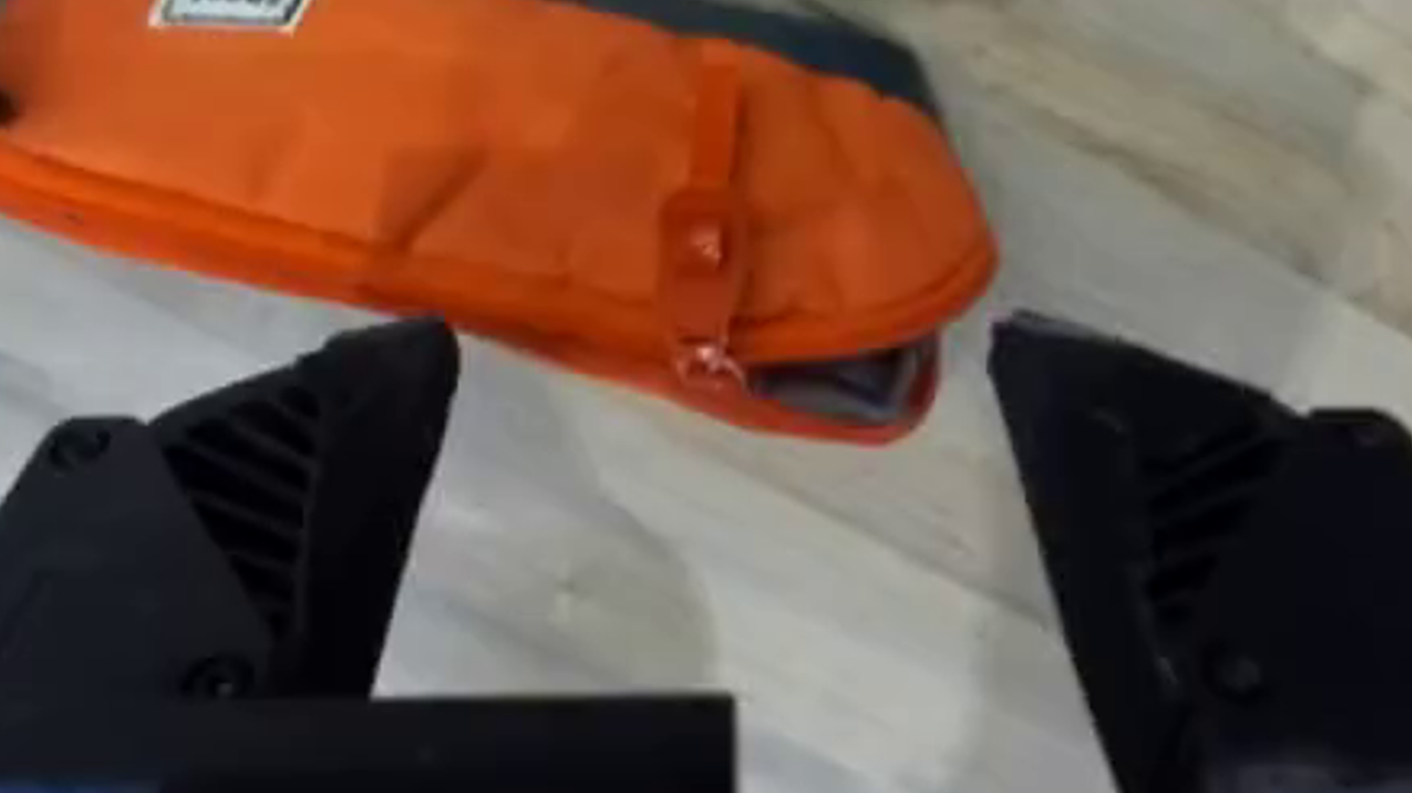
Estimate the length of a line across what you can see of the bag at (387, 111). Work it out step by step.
Real size: about 22.3 cm
Edges: (9, 7), (988, 277)
Size in pixels = sqrt((988 - 9)^2 + (277 - 7)^2) = 1016 px
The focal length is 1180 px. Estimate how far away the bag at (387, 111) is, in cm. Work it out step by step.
Depth = focal length * real size / size in pixels = 1180 * 22.3 / 1016 = 25.9 cm
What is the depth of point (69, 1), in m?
0.26
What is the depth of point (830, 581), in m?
0.37
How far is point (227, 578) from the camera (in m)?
0.12
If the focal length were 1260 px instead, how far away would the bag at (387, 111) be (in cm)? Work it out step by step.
Depth = focal length * real size / size in pixels = 1260 * 22.3 / 1016 = 27.7 cm
